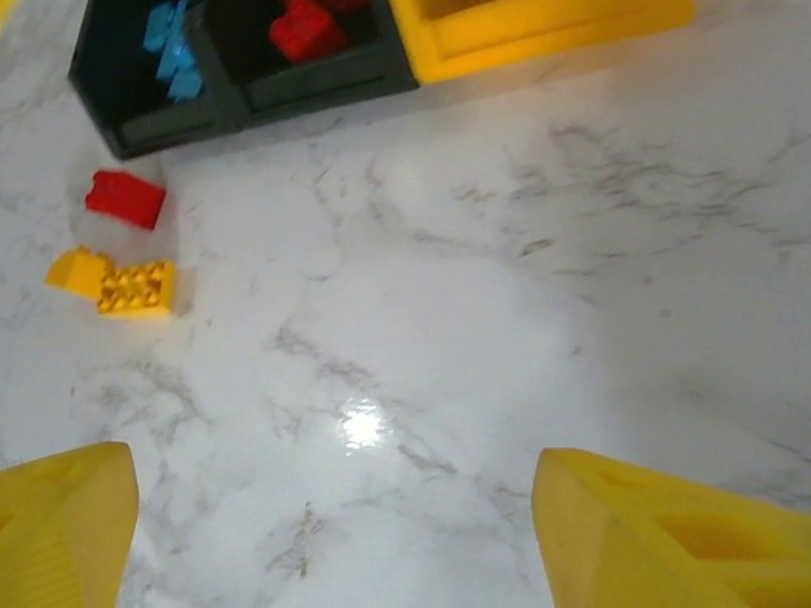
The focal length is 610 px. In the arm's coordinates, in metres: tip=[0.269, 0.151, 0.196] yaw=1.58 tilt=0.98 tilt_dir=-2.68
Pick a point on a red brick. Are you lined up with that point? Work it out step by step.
Red brick: pixel (125, 196)
Going straight down, the gripper lands at: (597, 496)
Gap right in the image ≈ -0.266 m
Gap up in the image ≈ 0.189 m
Image right, in the arm's axes = (cos(yaw), sin(yaw)) = (cos(1.58), sin(1.58)) = (-0.009, 1.000)
Image up, in the arm's axes = (-sin(yaw), cos(yaw)) = (-1.000, -0.009)
Move = gap right · image right + gap up · image up = -0.266 · (-0.009, 1.000) + 0.189 · (-1.000, -0.009) = (-0.187, -0.268) m
New position = tip + move = (0.269, 0.151) + (-0.187, -0.268) = (0.082, -0.117) m
Distance to move = √((-0.187)² + (-0.268)²) = 0.327 m
Lined up (within 0.02 m)? 0.327 ≥ 0.02, so no
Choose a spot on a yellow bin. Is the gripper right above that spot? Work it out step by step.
Yellow bin: pixel (531, 30)
Going straight down, the gripper lands at: (597, 496)
Gap right in the image ≈ 0.013 m, ignoring height (the point only appears left of the landing spot because of the viewpoint)
Gap up in the image ≈ 0.190 m
Image right, in the arm's axes = (cos(yaw), sin(yaw)) = (cos(1.58), sin(1.58)) = (-0.009, 1.000)
Image up, in the arm's axes = (-sin(yaw), cos(yaw)) = (-1.000, -0.009)
Move = gap right · image right + gap up · image up = 0.013 · (-0.009, 1.000) + 0.190 · (-1.000, -0.009) = (-0.190, 0.011) m
New position = tip + move = (0.269, 0.151) + (-0.190, 0.011) = (0.079, 0.162) m
Distance to move = √((-0.190)² + 0.011²) = 0.190 m
Lined up (within 0.02 m)? 0.190 ≥ 0.02, so no
